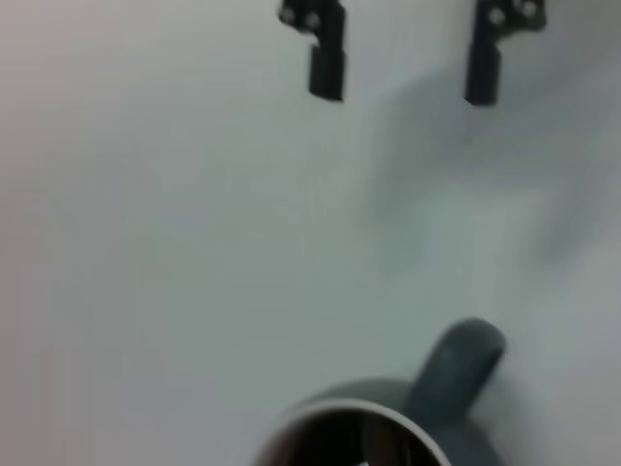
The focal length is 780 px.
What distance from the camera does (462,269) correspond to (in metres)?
0.343

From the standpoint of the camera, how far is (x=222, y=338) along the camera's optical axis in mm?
371

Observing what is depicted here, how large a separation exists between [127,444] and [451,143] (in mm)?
208

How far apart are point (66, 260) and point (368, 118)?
172mm

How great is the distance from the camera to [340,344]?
13.91 inches

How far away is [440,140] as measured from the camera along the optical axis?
356mm

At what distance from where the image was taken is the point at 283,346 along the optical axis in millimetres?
361

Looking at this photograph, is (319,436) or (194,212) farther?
(194,212)

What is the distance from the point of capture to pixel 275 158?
379mm

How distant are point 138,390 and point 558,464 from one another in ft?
0.632

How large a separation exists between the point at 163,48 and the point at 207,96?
0.038 metres

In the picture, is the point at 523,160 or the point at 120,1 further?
the point at 120,1

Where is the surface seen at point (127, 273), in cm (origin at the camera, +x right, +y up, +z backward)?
(-9.2, -2.0, -39.3)

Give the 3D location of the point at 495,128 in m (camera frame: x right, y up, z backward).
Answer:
(0.080, 0.046, -0.349)

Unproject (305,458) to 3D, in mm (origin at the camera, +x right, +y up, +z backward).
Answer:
(-2, -84, -291)

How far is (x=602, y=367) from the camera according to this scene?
12.57 inches

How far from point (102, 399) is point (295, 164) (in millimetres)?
150

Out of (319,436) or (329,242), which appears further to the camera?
(329,242)

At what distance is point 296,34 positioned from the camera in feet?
1.268

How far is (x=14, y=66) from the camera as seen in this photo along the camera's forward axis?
0.435 m

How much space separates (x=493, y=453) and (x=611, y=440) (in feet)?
0.147
